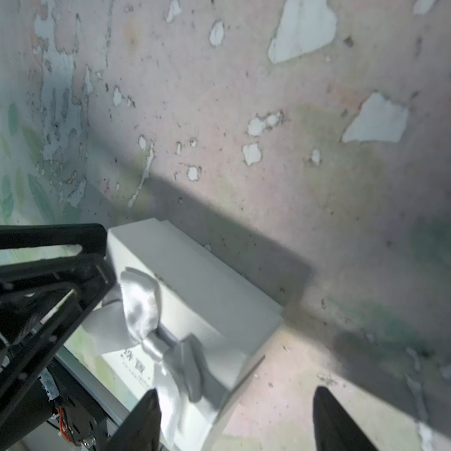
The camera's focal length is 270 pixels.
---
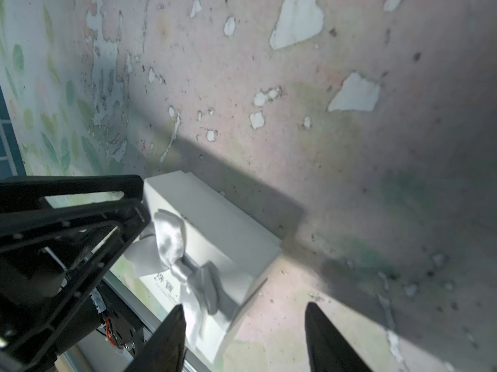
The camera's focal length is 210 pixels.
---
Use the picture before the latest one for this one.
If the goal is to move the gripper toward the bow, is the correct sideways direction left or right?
Left
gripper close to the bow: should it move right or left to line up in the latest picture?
Left
